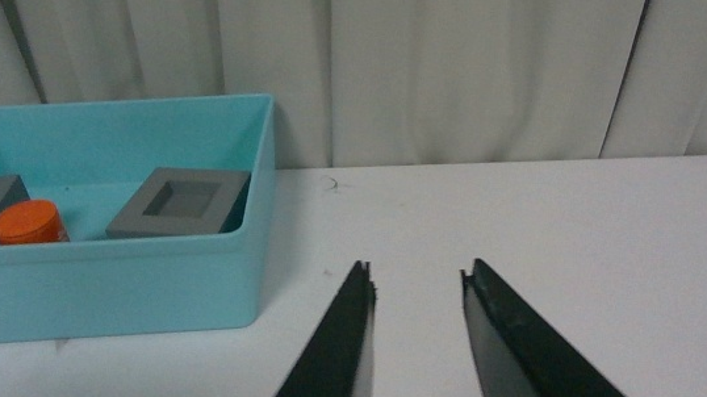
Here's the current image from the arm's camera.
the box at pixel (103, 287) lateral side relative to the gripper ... Left.
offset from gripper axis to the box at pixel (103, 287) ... Left by 19 cm, down by 20 cm.
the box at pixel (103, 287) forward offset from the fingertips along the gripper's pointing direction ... 20 cm.
